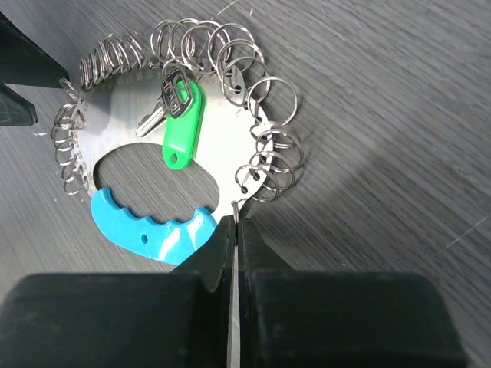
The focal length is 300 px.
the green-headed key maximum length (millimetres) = 53
